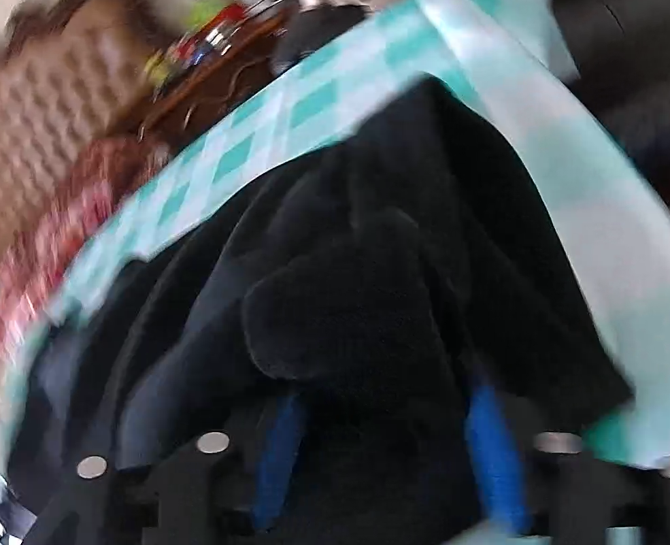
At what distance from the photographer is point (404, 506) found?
0.131 meters

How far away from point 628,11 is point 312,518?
742 mm

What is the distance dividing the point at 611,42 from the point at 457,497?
0.672 metres

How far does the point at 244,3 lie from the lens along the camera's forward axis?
1.089 m

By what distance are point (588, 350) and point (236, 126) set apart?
1.593 feet

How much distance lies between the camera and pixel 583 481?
0.202 feet

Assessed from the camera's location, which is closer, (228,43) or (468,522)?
(468,522)

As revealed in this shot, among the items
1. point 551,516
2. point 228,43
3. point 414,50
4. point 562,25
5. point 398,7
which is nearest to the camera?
point 551,516

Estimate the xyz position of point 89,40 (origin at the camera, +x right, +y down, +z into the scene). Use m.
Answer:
(-0.943, -0.833, 1.185)

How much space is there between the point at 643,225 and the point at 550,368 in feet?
0.256

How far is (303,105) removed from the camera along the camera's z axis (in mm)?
407

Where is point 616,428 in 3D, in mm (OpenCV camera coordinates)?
(95, 55, 114)

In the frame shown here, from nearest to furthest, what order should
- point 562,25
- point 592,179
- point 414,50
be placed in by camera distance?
point 592,179 → point 414,50 → point 562,25

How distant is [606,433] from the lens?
11.5cm

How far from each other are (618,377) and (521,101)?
173mm

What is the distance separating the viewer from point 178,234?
0.431 meters

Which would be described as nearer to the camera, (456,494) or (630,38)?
(456,494)

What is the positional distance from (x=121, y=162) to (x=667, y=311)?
1438 millimetres

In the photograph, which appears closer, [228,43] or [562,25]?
[562,25]

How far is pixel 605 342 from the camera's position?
129mm

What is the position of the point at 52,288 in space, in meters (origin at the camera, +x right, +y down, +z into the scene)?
(-0.795, 0.051, 0.981)

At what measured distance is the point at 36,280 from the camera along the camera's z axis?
3.611ft

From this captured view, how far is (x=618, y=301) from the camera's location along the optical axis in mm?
134
